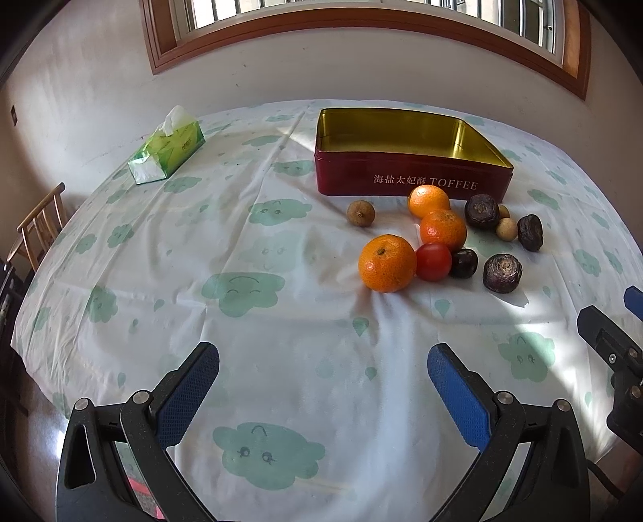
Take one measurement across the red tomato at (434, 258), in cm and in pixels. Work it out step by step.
Physical size ≈ 2.9 cm
Edges: (434, 243), (434, 282)
Apparent size = 282 − 243 = 39 px
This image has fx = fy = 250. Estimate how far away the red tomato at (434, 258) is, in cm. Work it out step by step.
Distance from the camera = focal length × physical size ÷ apparent size = 250 × 2.9 ÷ 39 = 18.6 cm
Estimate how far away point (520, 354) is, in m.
0.14
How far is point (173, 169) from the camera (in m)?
0.34
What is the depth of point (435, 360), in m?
0.10
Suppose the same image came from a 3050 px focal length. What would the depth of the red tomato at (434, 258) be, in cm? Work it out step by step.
Distance from the camera = focal length × physical size ÷ apparent size = 3050 × 2.9 ÷ 39 = 226.8 cm
